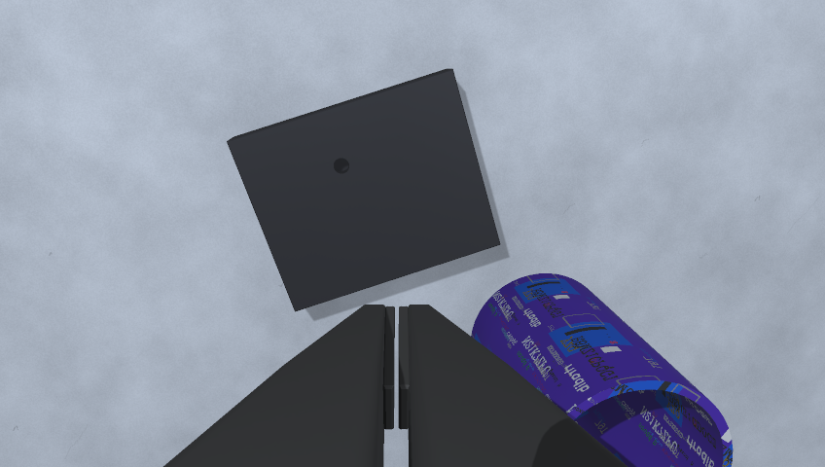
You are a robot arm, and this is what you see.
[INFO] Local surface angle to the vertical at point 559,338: 0 deg
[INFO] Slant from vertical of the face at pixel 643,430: 0 deg
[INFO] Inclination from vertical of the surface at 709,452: 0 deg
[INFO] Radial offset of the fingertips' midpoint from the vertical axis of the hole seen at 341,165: 15 mm
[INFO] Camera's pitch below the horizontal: 73 deg
